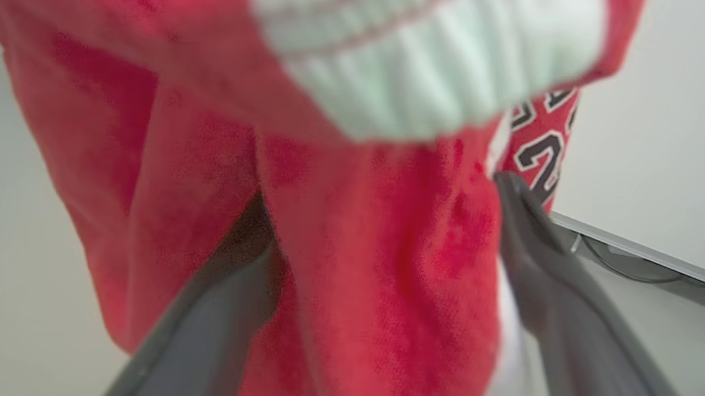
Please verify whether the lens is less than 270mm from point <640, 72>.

no

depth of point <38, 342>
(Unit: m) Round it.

0.62m

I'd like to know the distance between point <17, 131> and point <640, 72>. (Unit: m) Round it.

1.03m

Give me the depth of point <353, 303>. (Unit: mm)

80mm

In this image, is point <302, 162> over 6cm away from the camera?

yes

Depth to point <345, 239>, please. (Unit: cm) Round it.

8cm

